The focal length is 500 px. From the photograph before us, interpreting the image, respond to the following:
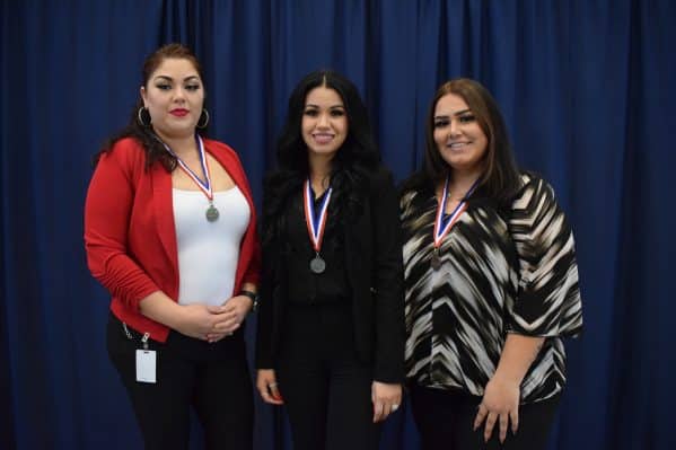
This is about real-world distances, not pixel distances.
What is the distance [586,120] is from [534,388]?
1405 mm

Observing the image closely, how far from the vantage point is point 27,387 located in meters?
2.57

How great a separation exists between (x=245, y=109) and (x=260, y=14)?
444mm

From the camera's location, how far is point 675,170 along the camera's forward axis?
235 cm

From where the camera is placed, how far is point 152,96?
61.7 inches

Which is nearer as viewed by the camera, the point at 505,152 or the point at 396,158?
the point at 505,152

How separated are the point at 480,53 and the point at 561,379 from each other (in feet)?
4.81

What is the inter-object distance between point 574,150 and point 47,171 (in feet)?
8.36

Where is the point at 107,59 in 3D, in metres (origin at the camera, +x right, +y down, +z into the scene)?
(-1.11, -0.80, 2.42)

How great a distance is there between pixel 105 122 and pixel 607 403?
277cm

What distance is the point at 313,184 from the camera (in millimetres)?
1665

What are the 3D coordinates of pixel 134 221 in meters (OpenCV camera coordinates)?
(-0.60, -0.01, 1.49)

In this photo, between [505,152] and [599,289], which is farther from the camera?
[599,289]

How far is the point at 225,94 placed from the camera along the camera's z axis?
2350 mm

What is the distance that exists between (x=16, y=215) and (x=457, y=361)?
7.42 ft

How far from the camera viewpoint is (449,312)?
153cm

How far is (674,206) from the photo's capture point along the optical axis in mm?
2361

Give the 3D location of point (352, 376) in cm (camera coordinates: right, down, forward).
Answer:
(4, 46, 153)

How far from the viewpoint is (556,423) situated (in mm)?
2389

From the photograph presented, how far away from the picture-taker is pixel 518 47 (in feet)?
7.58

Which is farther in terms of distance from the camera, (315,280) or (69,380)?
(69,380)
